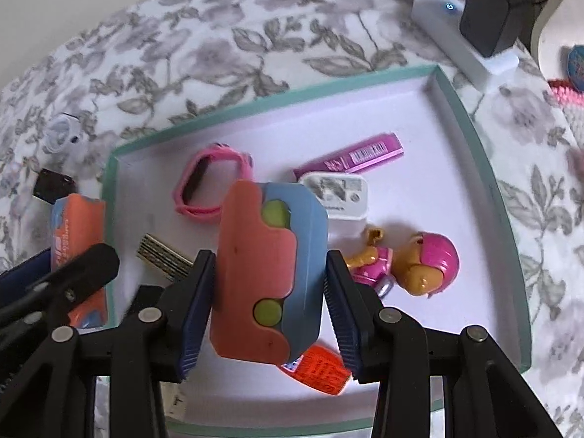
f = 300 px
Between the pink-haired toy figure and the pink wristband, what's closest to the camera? the pink-haired toy figure
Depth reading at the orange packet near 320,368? 153 mm
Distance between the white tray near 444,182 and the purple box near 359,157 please 68 mm
